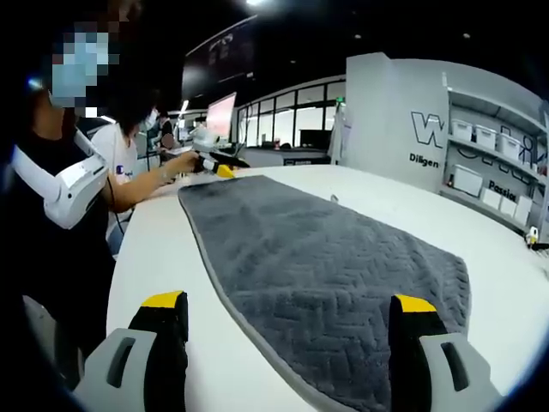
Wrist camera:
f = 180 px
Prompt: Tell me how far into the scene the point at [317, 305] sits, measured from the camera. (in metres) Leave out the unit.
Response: 0.162

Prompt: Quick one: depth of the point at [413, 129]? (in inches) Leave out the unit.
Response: 74.4

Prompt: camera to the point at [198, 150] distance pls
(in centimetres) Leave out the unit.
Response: 46.3

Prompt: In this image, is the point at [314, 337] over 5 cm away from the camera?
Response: Yep.

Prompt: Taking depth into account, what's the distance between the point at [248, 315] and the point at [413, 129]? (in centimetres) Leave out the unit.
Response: 287.4

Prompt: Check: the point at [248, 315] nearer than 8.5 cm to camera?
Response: Nope.

